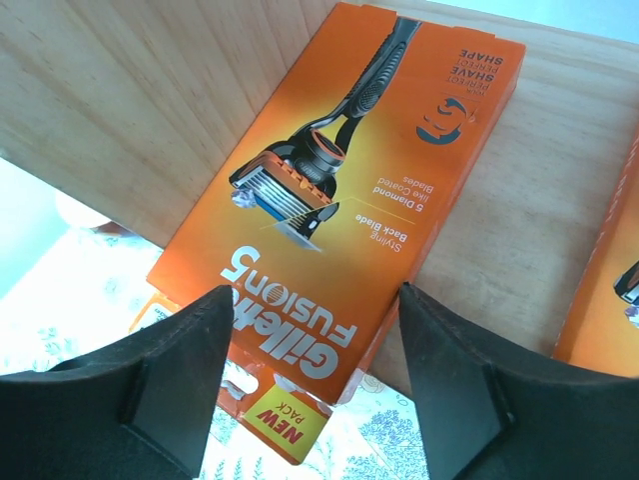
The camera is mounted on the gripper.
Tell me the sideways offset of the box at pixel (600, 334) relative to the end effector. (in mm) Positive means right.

+95

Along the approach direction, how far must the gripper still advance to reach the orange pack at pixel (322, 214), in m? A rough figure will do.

0.04

